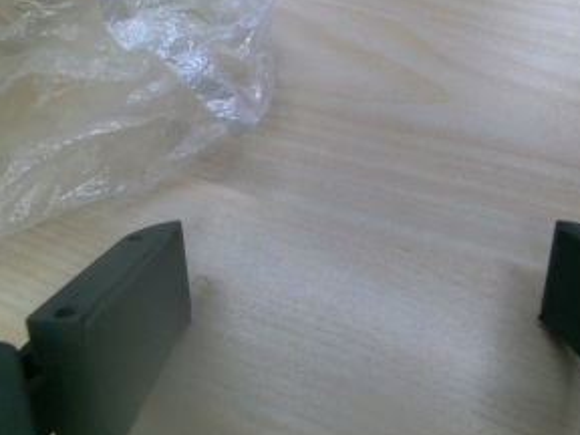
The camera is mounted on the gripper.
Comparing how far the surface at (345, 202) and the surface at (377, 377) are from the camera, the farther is the surface at (345, 202).
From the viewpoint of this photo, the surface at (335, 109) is 0.157 m away.
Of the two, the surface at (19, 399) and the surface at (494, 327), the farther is the surface at (494, 327).
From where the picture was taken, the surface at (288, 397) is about 0.120 m away.
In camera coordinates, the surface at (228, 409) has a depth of 0.121 m.
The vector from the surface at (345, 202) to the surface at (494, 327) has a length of 0.059 m.
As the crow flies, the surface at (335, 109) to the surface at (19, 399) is 0.127 m.
